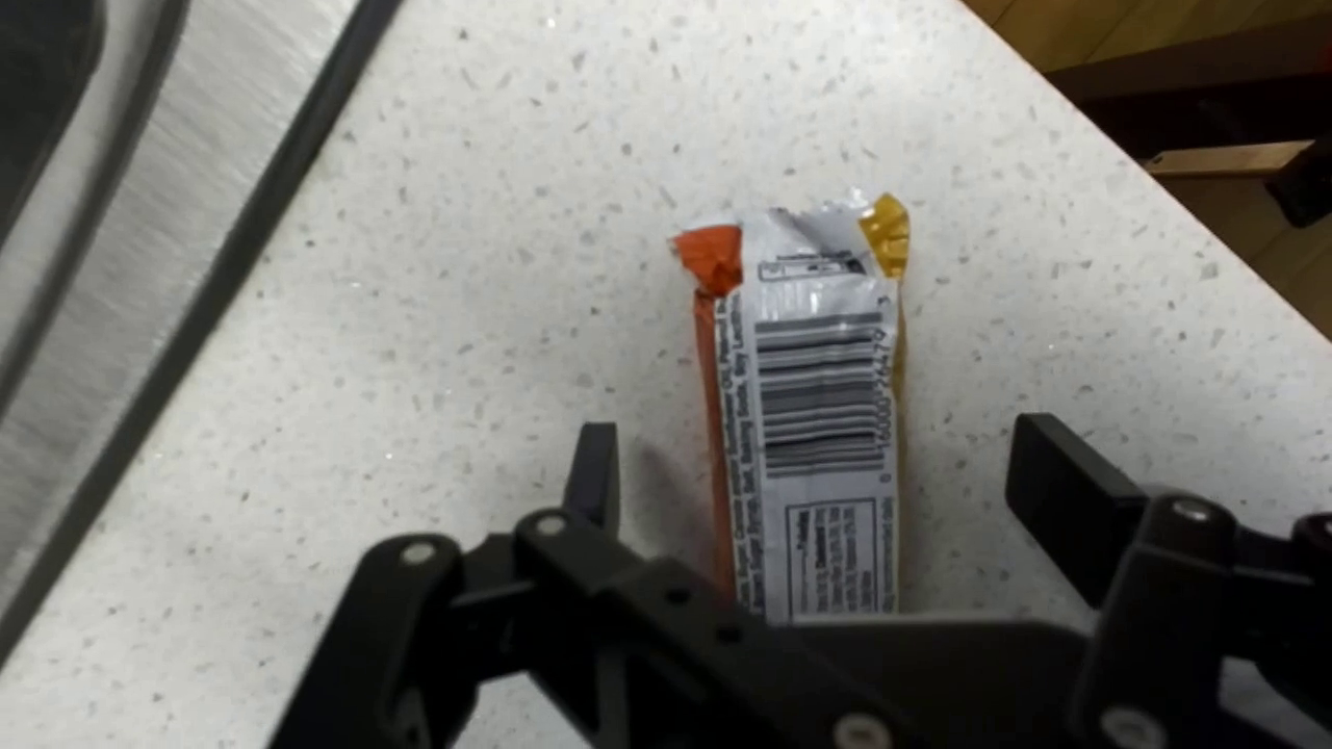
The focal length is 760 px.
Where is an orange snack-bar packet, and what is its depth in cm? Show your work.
Location: (797, 298)
Opposite edges: (708, 427), (898, 403)
Size in the image = √((898 − 708)² + (427 − 403)²) = 192 px
Real size ≈ 3.7 cm
Distance from the camera = focal length × real size ÷ size in the image = 760 × 3.7 ÷ 192 = 14.6 cm
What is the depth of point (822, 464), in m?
0.149
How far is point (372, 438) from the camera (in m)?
0.181
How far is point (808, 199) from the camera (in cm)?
16.1
